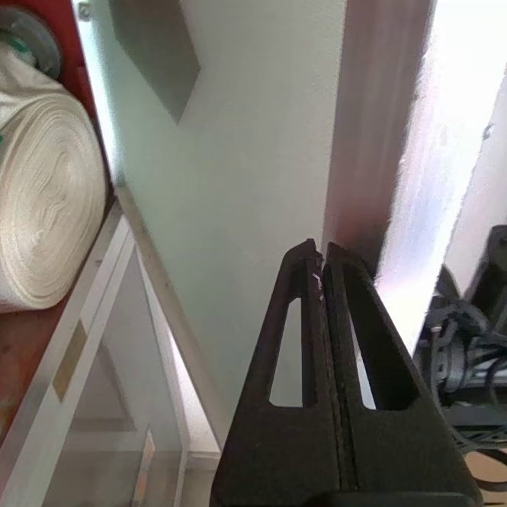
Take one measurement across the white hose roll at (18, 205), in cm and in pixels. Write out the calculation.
Physical span ~ 21.6 cm
Edges: (18, 112), (19, 310)
Span in the image = sqrt((19 - 18)**2 + (310 - 112)**2) = 198 px
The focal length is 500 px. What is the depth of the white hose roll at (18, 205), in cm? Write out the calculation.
Distance = focal length * physical span / span in the image = 500 * 21.6 / 198 = 54.5 cm
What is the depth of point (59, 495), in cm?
53.7
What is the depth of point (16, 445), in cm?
46.7
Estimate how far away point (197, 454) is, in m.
1.233
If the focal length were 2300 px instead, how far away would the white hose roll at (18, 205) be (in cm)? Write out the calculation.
Distance = focal length * physical span / span in the image = 2300 * 21.6 / 198 = 250.9 cm
